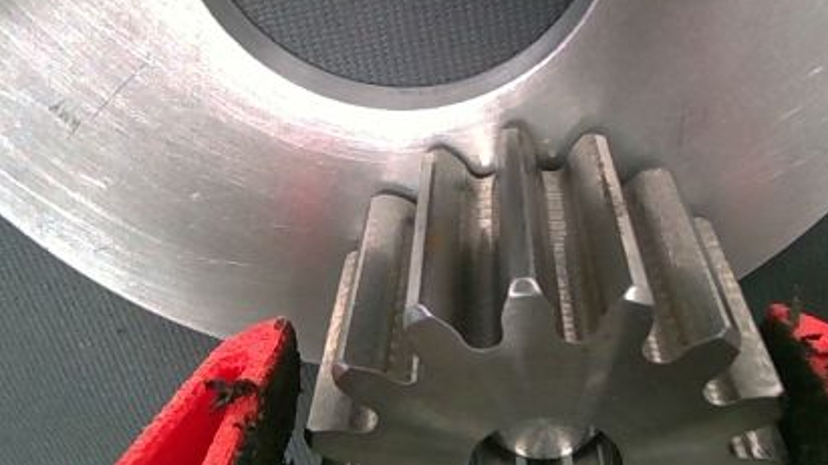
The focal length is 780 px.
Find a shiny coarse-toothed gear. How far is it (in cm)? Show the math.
Location: (546, 391)
Edge pixels: (323, 367), (772, 367)
Size in the image = 772 − 323 = 449 px
Physical size ≈ 4.5 cm
Distance from the camera = focal length × physical size / size in the image = 780 × 4.5 / 449 = 7.8 cm
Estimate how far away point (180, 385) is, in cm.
12.5
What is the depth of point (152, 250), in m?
0.11
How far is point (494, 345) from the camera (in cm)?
7.3
